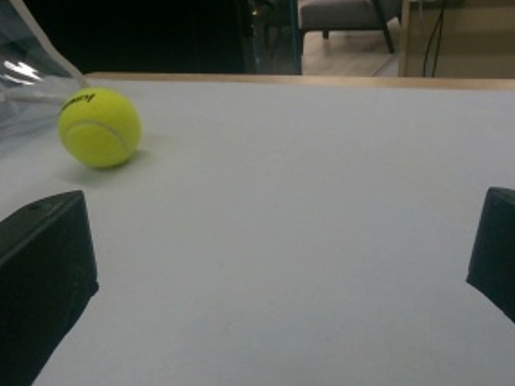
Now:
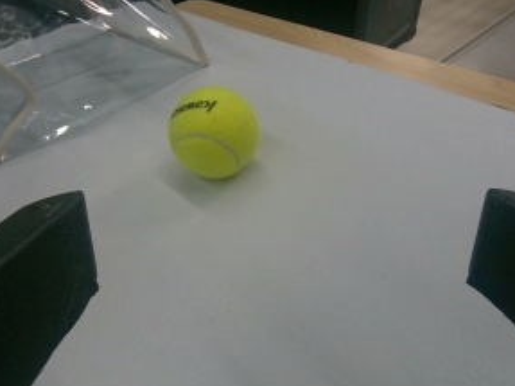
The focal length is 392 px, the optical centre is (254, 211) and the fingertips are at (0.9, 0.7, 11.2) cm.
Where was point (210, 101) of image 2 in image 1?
[89, 94]
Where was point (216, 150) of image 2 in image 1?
[99, 132]
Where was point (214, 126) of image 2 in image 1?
[94, 112]
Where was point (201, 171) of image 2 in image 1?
[91, 157]
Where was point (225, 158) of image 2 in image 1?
[110, 140]
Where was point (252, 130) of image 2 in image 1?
[131, 114]
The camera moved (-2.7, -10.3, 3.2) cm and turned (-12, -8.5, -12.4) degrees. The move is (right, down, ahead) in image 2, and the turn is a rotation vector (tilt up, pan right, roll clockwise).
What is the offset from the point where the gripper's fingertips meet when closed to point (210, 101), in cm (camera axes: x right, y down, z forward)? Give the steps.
In image 1: (89, 94)
Lens distortion: small
Corrected for the turn = (89, 94) rotated by (12, 8.5, 12.4) degrees = (180, -24)
Disparity in y = -24 − 101 = -125 px
Pixels from centre = -24 − 211 = -235 px
Depth = (focal length × move down − pixels from centre × move ahead) ÷ disparity = (392 × (-10.3) − (-235) × 3.2) ÷ (-125) = (-4037.6 − (-752)) ÷ (-125) = -3285.6 ÷ (-125) = 26.3 cm
Right of the camera = (x − centre x) × depth ÷ focal length = (210 − 254) × 26.3 ÷ 392 = -3.0 cm
Down from the camera = (y − centre y) × depth ÷ focal length = (101 − 211) × 26.3 ÷ 392 = -7.4 cm
From the fingertips = (right, down, depth) − fingertips = (-3.0, -7.4, 26.3) − (0.9, 0.7, 11.2) = (-3.9, -8.1, 15.1) cm
If I closed now, would that point be between the fingertips? no
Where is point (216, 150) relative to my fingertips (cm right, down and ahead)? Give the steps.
In image 1: (99, 132)
Lens distortion: small
Corrected for the turn = (99, 132) rotated by (12, 8.5, 12.4) degrees = (184, 20)
Disparity in y = 20 − 150 = -130 px
Pixels from centre = 20 − 211 = -191 px
Depth = (focal length × move down − pixels from centre × move ahead) ÷ disparity = (392 × (-10.3) − (-191) × 3.2) ÷ (-130) = (-4037.6 − (-611.2)) ÷ (-130) = -3426.4 ÷ (-130) = 26.4 cm
Right of the camera = (x − centre x) × depth ÷ focal length = (216 − 254) × 26.4 ÷ 392 = -2.6 cm
Down from the camera = (y − centre y) × depth ÷ focal length = (150 − 211) × 26.4 ÷ 392 = -4.1 cm
From the fingertips = (right, down, depth) − fingertips = (-2.6, -4.1, 26.4) − (0.9, 0.7, 11.2) = (-3.5, -4.8, 15.2) cm
If I closed now, would that point be between the fingertips? no
